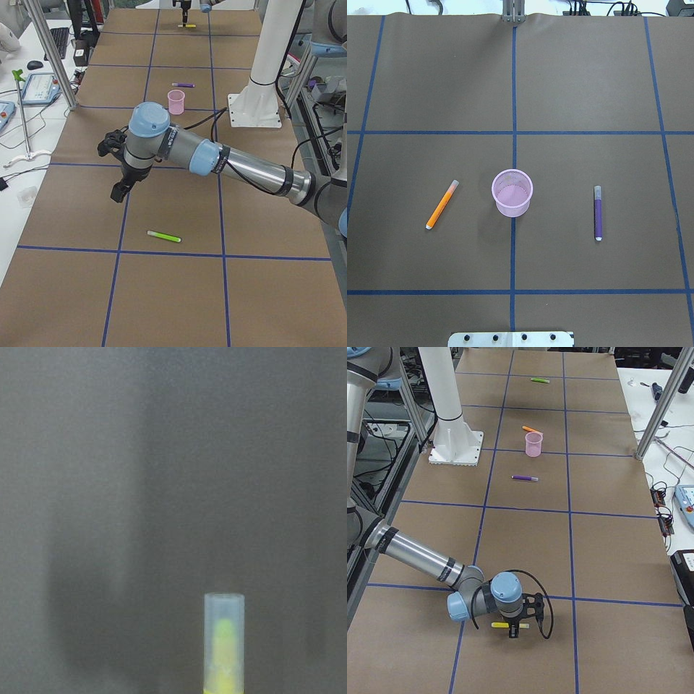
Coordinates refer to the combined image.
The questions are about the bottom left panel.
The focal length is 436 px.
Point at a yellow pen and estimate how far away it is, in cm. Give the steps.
Pixel: (223, 656)
Edges: (204, 652), (244, 652)
Size in pixels = 244 − 204 = 40 px
Real size ≈ 1.5 cm
Distance = focal length × real size ÷ size in pixels = 436 × 1.5 ÷ 40 = 16.4 cm
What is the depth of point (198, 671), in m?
0.17
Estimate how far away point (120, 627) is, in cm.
17.1
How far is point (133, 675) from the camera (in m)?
0.17
